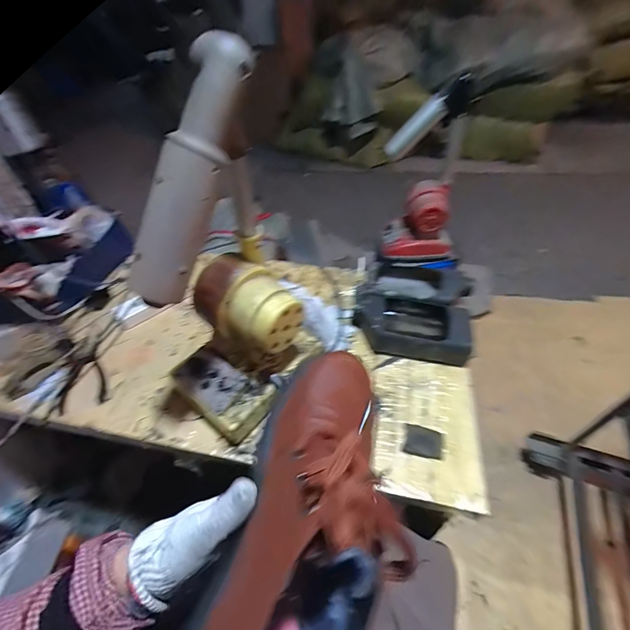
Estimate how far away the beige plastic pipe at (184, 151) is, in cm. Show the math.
Edges: (229, 32), (151, 305)
True size ≈ 29.7 cm
Apparent size = √((229 − 151)² + (305 − 32)²) = 284 px
Focal length ≈ 330 px
Distance = focal length × true size / apparent size = 330 × 29.7 / 284 = 34.5 cm
